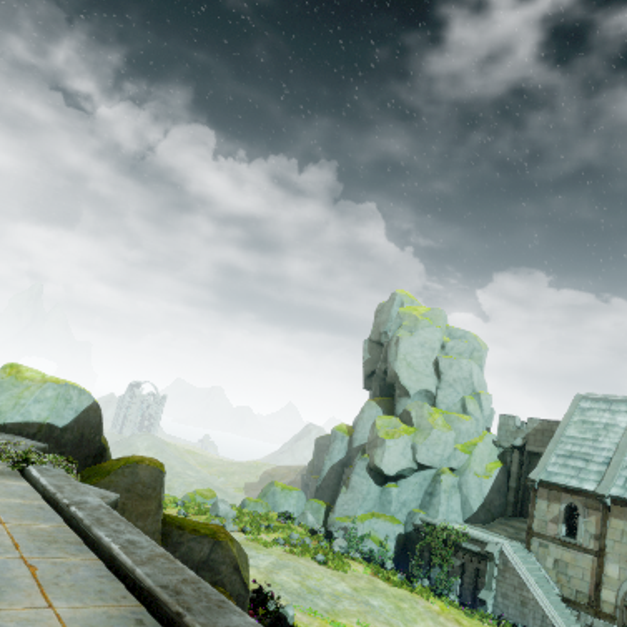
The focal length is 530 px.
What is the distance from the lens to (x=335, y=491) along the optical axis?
42.6 m

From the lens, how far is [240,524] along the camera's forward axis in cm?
3116

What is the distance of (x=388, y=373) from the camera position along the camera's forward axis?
42571 millimetres

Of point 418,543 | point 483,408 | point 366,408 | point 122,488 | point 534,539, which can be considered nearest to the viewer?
point 122,488

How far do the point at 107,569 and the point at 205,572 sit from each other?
379 inches

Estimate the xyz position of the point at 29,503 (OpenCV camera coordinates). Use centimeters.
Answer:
(-418, 282, 766)

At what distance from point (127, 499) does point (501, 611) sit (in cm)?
2374

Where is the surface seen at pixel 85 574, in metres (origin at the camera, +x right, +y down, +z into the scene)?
(-2.33, 2.69, 5.33)

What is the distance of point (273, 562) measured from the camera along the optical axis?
25.1 meters

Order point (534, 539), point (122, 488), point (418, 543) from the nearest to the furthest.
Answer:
point (122, 488) → point (534, 539) → point (418, 543)

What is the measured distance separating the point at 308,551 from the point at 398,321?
22263mm

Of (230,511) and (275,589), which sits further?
(230,511)

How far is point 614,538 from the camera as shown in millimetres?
27577

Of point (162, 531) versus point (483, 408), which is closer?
point (162, 531)

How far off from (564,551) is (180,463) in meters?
58.1

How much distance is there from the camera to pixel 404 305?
50.2 meters

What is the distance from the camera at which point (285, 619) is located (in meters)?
17.0

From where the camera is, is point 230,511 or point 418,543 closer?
point 230,511

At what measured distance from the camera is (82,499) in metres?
7.56

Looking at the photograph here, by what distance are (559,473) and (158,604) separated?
31364 millimetres

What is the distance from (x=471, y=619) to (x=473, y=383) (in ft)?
57.4

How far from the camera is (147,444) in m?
76.3

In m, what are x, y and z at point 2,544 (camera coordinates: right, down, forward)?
(-3.39, 2.54, 5.67)
